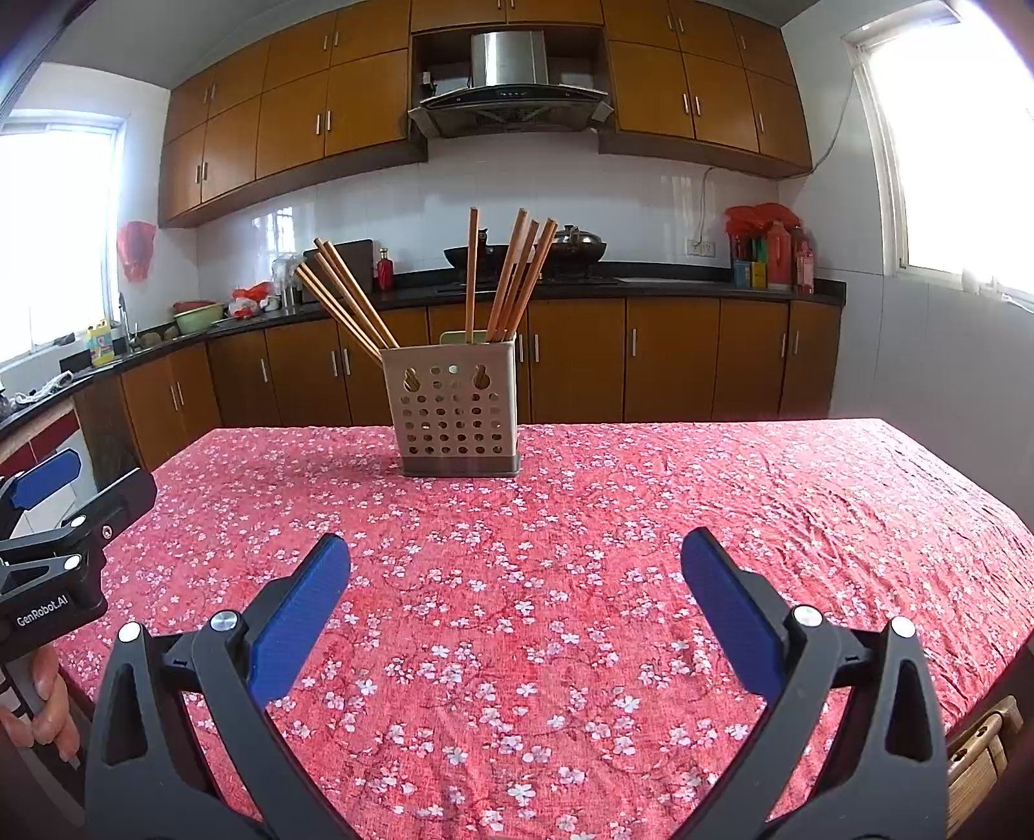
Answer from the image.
Looking at the chopstick at 511,258 and the perforated metal utensil holder, the camera sits closer to the chopstick.
